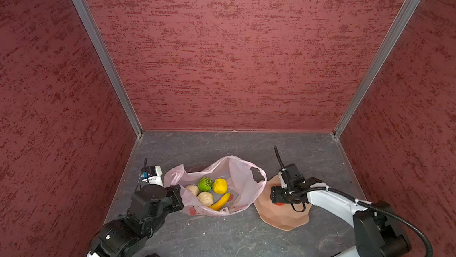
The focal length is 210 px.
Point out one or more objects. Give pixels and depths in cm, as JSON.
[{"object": "yellow fake lemon", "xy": [220, 185], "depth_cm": 94.5}]
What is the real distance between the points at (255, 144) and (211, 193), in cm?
41.2
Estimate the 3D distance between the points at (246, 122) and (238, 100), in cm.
16.0
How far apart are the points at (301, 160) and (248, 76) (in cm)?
52.0
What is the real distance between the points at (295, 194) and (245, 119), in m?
0.619
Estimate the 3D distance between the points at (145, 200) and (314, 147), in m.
0.997
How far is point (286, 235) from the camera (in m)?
0.863
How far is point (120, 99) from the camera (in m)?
1.063
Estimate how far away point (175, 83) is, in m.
1.021
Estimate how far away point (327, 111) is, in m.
1.157
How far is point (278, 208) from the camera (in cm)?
92.1
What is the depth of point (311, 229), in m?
0.883
